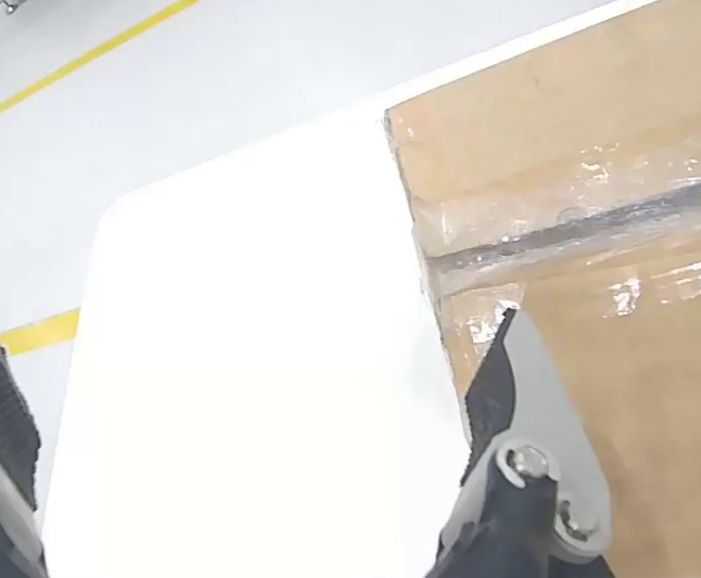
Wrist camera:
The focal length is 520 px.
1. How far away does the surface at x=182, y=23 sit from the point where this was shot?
198.1 cm.
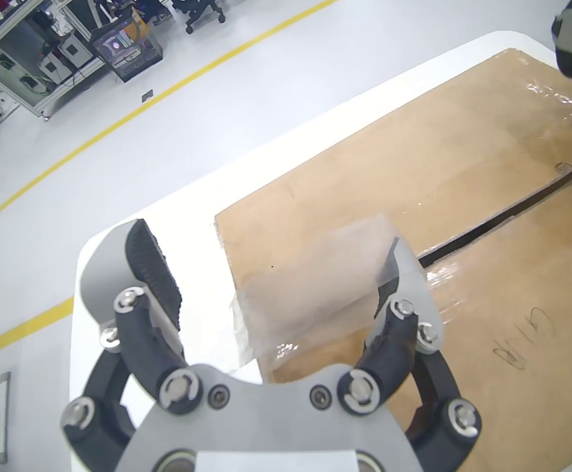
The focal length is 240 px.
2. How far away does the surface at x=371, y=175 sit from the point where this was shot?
18.6 cm.
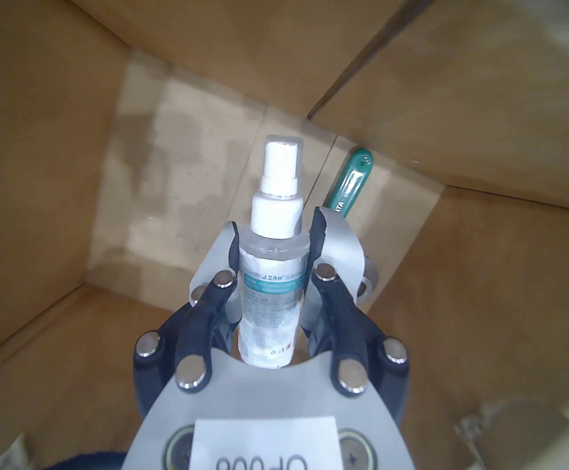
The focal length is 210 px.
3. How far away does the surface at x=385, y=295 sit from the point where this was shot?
21.2 cm.
